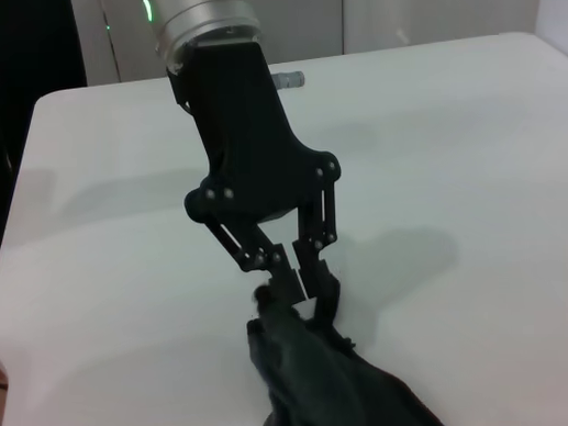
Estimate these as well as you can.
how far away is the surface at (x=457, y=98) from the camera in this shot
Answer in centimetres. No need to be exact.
roughly 68 centimetres
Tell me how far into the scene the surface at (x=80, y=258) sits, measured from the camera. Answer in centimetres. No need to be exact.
roughly 50 centimetres
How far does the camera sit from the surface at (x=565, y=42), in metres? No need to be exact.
roughly 0.74 metres
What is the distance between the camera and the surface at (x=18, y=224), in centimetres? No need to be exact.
roughly 54 centimetres
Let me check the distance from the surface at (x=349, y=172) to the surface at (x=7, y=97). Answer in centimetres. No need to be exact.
roughly 97 centimetres
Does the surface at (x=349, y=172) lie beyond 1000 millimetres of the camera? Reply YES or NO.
NO
